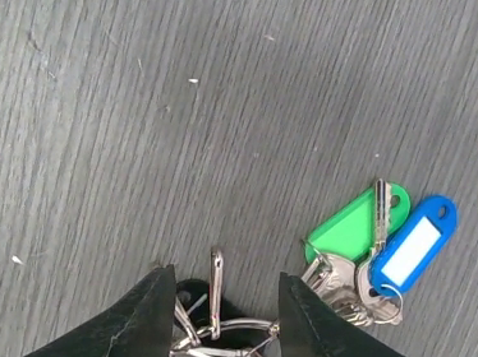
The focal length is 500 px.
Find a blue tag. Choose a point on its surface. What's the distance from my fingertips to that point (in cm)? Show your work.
Where the fingertips would meet: at (223, 284), depth ≈ 14.9 cm
Blue tag: at (431, 223), depth ≈ 20.7 cm
Forward = object depth - fingertip depth = 20.7 - 14.9 = 5.8 cm
Right of the fingertips ≈ 8.5 cm
Down from the fingertips ≈ -1.8 cm
Straight-line distance = sqrt(forward^2 + right^2 + down^2) = sqrt(5.8^2 + 8.5^2 + (-1.8)^2) = 10.4 cm
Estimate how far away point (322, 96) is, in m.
0.19
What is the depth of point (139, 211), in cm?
19.1
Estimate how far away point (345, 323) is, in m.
0.10
